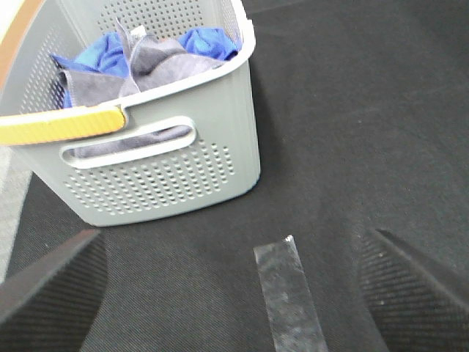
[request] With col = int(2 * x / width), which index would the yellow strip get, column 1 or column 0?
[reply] Column 0
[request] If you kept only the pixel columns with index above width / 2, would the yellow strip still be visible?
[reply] No
